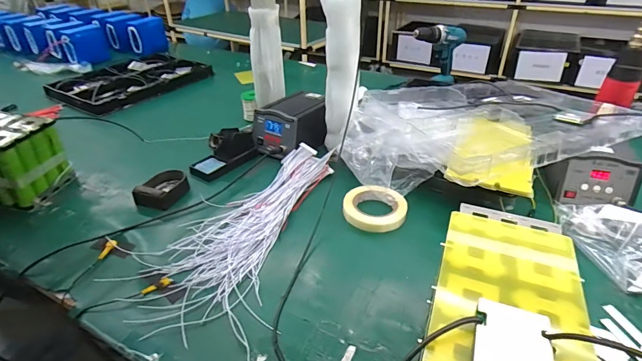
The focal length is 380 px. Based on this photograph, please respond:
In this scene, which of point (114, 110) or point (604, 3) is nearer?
point (114, 110)

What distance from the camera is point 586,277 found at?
57.7cm

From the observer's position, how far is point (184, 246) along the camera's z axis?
61.1cm

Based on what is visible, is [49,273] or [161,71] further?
[161,71]

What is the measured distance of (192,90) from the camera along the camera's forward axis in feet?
4.569

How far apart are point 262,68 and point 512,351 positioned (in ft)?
2.528

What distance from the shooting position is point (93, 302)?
530mm

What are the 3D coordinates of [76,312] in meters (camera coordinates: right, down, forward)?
(-0.338, 0.183, 0.521)

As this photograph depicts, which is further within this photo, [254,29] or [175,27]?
[175,27]

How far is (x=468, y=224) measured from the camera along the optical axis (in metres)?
0.472

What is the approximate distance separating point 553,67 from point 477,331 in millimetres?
2628

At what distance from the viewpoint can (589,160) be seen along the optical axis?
691mm

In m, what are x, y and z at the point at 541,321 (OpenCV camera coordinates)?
(0.199, 0.128, 0.341)

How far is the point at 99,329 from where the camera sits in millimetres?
503

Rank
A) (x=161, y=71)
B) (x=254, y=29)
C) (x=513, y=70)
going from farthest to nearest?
(x=513, y=70) > (x=161, y=71) > (x=254, y=29)

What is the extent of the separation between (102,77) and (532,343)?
58.49 inches

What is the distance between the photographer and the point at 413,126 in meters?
0.708

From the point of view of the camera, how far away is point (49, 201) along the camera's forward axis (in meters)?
0.742

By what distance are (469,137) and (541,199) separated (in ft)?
0.646

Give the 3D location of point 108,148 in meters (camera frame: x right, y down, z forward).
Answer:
(-0.507, -0.076, 0.898)

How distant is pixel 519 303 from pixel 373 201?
1.262 feet

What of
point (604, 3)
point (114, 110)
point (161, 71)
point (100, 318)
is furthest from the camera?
point (604, 3)

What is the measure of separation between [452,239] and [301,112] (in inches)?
20.46
